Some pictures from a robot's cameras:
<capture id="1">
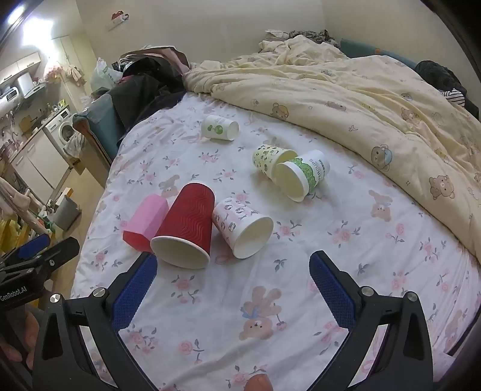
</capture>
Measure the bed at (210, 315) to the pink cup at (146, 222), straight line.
Around 17.2 centimetres

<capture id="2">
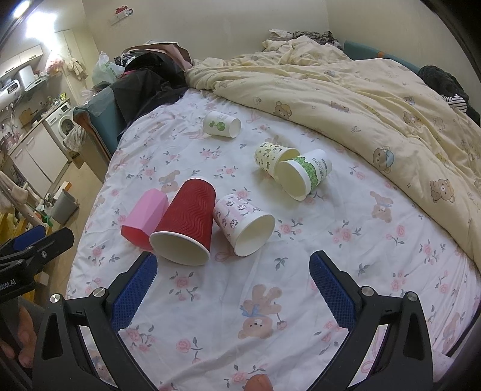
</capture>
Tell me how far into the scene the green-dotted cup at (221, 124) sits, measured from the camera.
Around 43.1 centimetres

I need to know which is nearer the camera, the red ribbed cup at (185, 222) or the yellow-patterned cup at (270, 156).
The red ribbed cup

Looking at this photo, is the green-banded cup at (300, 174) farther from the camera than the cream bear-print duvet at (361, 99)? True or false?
False

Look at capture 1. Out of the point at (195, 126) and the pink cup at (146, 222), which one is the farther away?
The point at (195, 126)

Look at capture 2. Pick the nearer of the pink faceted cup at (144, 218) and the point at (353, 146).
The pink faceted cup at (144, 218)

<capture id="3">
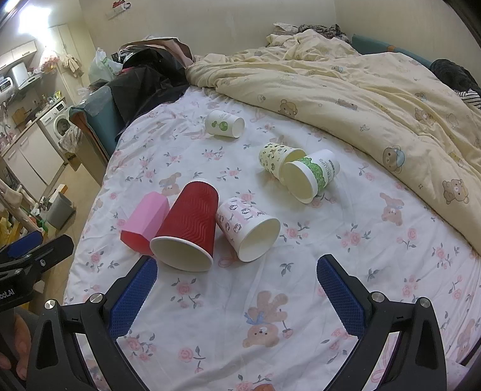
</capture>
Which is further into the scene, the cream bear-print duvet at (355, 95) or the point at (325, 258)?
The cream bear-print duvet at (355, 95)

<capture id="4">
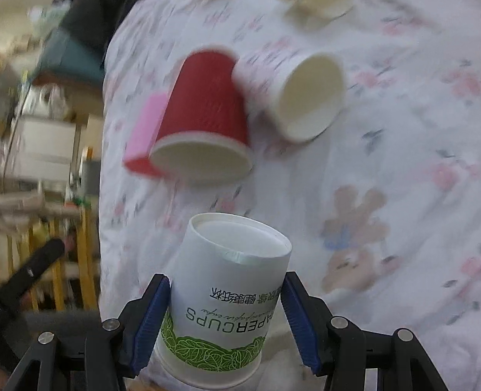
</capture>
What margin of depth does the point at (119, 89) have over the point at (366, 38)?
Around 23.7 centimetres

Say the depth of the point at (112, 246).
Around 31.9 centimetres

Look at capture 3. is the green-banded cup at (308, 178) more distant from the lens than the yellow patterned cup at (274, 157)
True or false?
False

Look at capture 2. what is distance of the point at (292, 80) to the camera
Around 46.1 centimetres

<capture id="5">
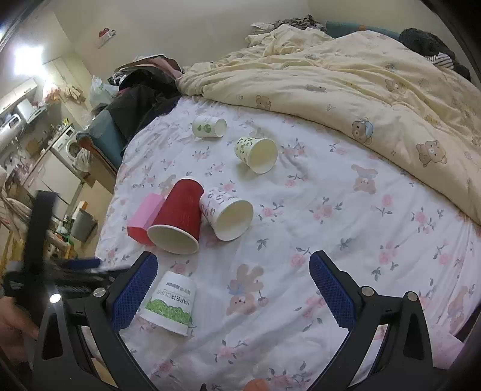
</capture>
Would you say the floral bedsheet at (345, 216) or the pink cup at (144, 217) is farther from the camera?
The pink cup

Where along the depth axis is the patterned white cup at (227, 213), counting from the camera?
Around 27.5 centimetres

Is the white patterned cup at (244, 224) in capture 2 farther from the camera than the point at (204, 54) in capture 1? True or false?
False

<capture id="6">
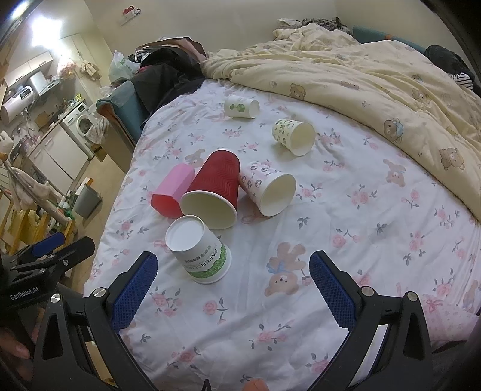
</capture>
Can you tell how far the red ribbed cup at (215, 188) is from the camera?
Around 24.7 centimetres

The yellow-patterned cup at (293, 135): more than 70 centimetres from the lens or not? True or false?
False

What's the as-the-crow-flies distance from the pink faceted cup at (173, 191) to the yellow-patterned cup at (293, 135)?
Around 23.4 centimetres

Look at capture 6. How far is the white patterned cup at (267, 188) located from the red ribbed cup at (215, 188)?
Around 7.5 centimetres

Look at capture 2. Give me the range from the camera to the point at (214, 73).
Around 65.0 centimetres

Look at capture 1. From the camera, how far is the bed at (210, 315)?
Around 21.4 centimetres

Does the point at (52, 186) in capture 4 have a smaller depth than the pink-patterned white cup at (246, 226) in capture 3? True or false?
False

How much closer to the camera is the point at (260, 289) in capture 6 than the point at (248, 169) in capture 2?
16.0 centimetres

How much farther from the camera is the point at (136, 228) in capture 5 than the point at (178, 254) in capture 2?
5.3 centimetres

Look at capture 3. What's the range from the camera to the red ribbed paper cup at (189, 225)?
Around 23.1 centimetres

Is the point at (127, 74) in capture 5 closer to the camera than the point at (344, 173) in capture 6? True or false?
False

